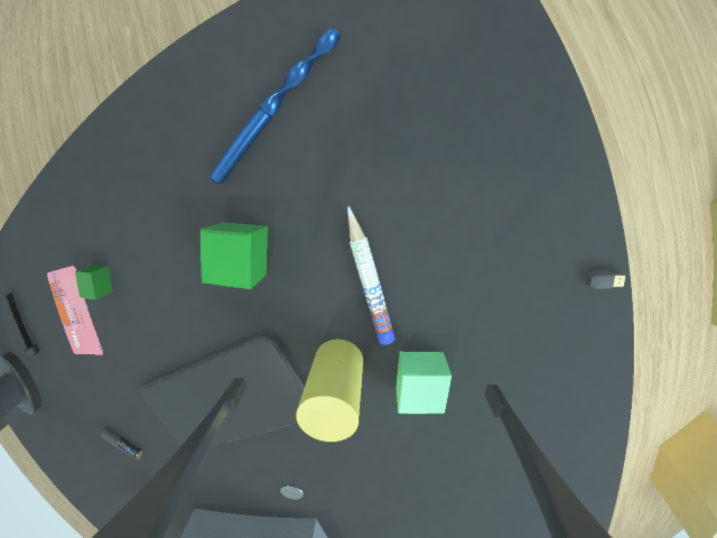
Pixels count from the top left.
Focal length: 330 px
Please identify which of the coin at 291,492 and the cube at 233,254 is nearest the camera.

Pretty sure it's the cube.

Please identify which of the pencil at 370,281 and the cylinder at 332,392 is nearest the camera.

Pretty sure it's the cylinder.

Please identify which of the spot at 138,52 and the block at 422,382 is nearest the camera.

Pretty sure it's the block at 422,382.

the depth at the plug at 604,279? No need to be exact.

Approximately 18 centimetres.

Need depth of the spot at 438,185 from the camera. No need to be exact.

Approximately 19 centimetres.

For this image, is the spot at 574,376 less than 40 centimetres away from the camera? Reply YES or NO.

YES

